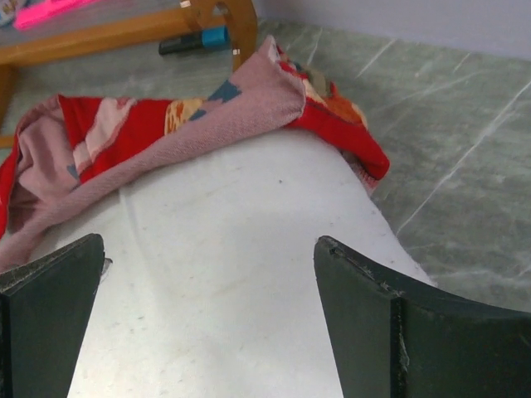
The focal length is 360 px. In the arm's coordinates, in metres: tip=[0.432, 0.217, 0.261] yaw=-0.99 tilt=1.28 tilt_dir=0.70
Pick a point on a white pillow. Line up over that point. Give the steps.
White pillow: at (207, 327)
Going straight down, the gripper lands at: (251, 267)
Error right in the image ≈ -0.023 m
Error up in the image ≈ -0.031 m
Image right, in the arm's axes = (cos(yaw), sin(yaw)) = (cos(-0.99), sin(-0.99)) = (0.549, -0.836)
Image up, in the arm's axes = (-sin(yaw), cos(yaw)) = (0.836, 0.549)
Move = error right · image right + error up · image up = -0.023 · (0.549, -0.836) + (-0.031) · (0.836, 0.549) = (-0.039, 0.002) m
Target = tip + move = (0.432, 0.217) + (-0.039, 0.002) = (0.393, 0.219) m
Distance to move = √((-0.039)² + 0.002²) = 0.039 m
Already lined up (within 0.02 m)? 0.039 ≥ 0.02, so no
